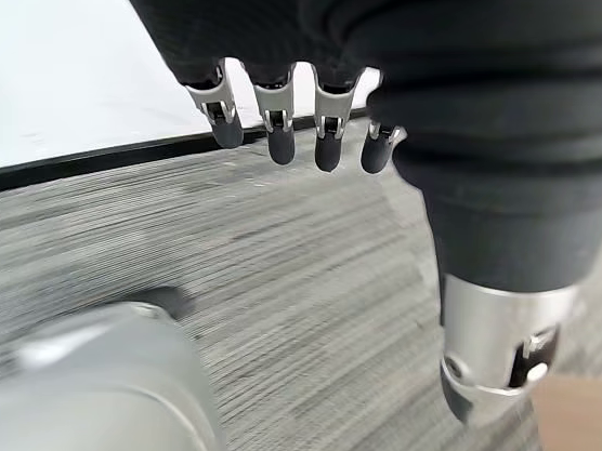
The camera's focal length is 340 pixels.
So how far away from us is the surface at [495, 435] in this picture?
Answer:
Roughly 736 mm.
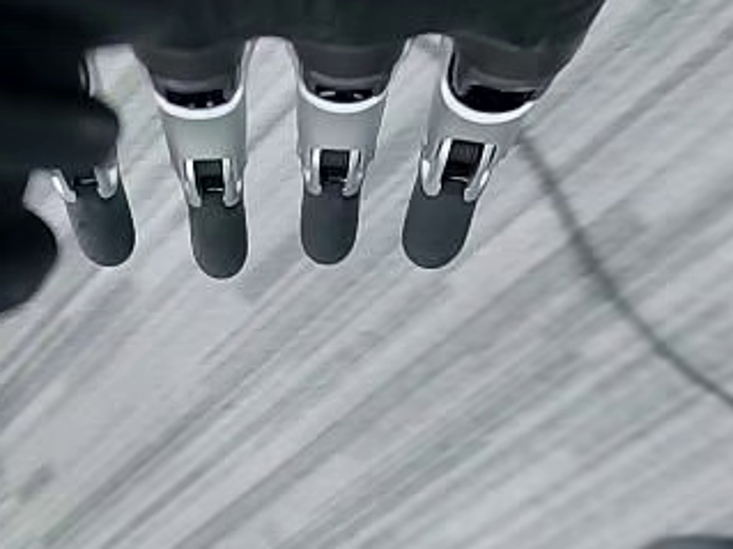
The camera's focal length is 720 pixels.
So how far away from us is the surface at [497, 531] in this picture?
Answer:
Roughly 633 mm.
